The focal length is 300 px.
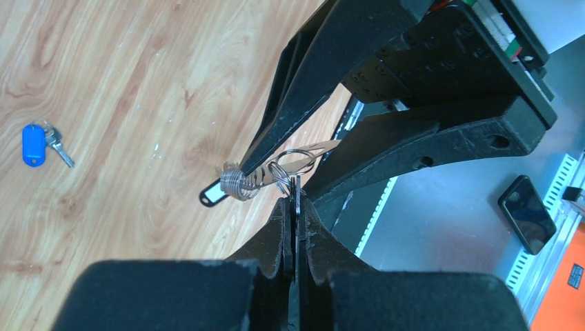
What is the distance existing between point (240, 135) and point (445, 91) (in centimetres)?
32.0

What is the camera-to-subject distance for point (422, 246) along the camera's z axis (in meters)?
0.521

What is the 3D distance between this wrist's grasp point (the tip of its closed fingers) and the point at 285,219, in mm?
38

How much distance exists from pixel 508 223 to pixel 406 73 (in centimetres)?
59.2

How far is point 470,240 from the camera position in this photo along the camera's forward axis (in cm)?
55.3

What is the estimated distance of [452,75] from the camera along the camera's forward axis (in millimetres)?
114

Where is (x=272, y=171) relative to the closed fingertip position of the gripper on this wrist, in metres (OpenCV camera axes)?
(-0.012, -0.016, 0.015)

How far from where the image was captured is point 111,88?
0.359 metres

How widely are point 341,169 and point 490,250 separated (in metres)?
0.561

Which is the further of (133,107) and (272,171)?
(133,107)

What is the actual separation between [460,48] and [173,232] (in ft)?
1.300

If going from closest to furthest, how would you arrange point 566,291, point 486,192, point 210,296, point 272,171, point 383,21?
point 210,296 < point 383,21 < point 272,171 < point 486,192 < point 566,291

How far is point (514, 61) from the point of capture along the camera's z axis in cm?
10.0

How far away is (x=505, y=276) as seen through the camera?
59.5 centimetres

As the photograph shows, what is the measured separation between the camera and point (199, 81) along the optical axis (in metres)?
0.387

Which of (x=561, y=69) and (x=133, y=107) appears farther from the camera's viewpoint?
(x=561, y=69)

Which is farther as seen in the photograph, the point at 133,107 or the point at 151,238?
the point at 151,238

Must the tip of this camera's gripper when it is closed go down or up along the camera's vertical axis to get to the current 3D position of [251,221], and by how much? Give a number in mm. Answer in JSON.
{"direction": "down", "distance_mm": 60}

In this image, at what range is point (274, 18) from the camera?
1.324 ft

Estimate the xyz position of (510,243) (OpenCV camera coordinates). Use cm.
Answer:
(42.2, 14.8, 58.6)

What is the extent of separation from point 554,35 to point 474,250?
1.838 ft

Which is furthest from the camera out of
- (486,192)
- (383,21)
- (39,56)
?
(486,192)

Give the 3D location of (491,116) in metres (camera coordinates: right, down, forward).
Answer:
(0.068, -0.018, 0.104)

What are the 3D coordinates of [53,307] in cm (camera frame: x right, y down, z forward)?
(-30.8, 17.5, 37.2)

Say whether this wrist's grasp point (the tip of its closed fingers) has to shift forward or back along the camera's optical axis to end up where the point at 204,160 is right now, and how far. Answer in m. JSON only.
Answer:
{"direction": "forward", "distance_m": 0.252}

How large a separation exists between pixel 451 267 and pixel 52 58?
0.679 meters

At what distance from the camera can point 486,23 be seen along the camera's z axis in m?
0.094
